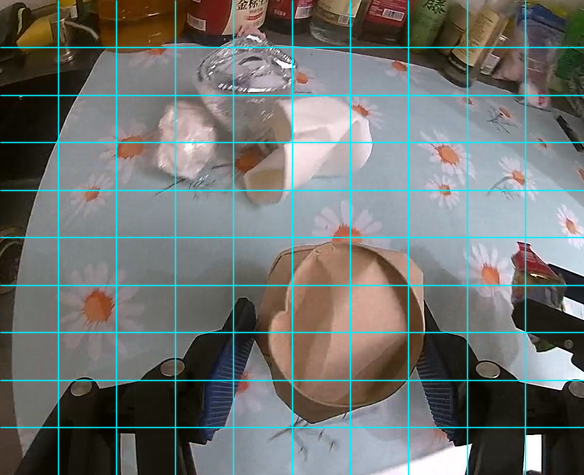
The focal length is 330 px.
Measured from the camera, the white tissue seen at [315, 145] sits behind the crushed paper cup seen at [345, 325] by 11.3 cm.
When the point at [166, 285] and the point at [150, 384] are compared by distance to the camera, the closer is the point at [150, 384].
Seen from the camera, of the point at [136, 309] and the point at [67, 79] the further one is the point at [67, 79].
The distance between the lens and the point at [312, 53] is 35.2 cm.
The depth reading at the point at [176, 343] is 19.0 cm.
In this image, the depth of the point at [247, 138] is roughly 24.1 cm.
